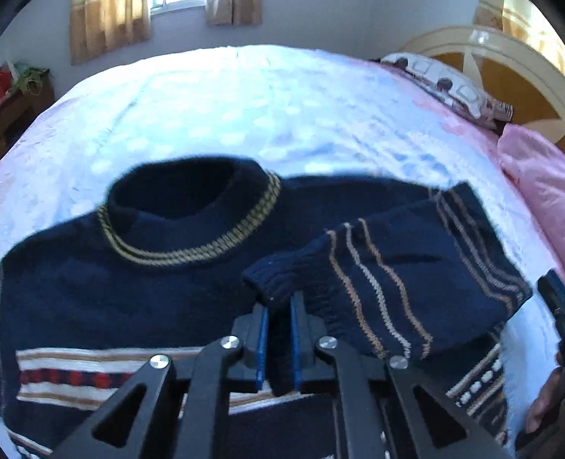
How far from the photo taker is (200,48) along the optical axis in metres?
1.25

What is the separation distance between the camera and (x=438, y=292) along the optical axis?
152mm

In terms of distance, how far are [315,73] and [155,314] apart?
23.87 inches

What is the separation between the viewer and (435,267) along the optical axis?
166 millimetres

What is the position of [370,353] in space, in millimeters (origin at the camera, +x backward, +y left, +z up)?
(-123, -56, -78)

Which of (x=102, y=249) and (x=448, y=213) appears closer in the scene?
(x=102, y=249)

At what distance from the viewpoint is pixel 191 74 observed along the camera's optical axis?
1.424 ft

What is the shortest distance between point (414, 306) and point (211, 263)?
0.15 m

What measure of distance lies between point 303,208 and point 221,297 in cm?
9.5

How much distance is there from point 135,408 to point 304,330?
70 millimetres

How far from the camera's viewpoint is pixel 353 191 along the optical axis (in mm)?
206

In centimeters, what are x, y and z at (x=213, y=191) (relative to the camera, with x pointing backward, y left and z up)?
(-17.5, 5.4, 3.1)

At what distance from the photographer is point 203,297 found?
14.4 centimetres

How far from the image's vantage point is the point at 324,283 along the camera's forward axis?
0.489ft

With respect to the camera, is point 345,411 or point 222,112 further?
point 222,112

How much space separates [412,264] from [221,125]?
0.28 metres

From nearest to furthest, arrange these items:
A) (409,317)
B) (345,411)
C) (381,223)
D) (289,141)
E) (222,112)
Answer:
1. (345,411)
2. (409,317)
3. (381,223)
4. (289,141)
5. (222,112)

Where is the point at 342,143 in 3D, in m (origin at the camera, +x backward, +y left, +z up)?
(-0.283, -0.079, 0.114)

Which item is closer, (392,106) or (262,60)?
(392,106)

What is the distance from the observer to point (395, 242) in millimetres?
175

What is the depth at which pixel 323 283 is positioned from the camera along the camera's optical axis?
14.9cm

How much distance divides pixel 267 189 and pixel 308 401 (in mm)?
153

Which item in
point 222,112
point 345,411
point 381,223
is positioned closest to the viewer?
point 345,411
